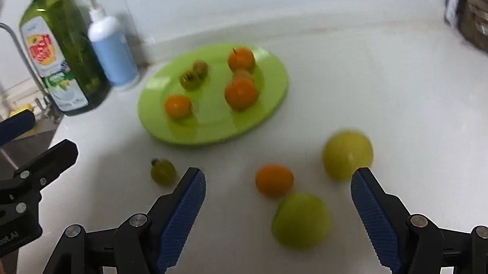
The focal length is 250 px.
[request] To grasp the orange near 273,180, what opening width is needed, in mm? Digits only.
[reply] 35
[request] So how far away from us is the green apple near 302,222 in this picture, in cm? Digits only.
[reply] 16.6
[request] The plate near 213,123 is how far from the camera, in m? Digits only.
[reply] 0.303
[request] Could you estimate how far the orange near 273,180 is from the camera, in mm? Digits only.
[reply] 216
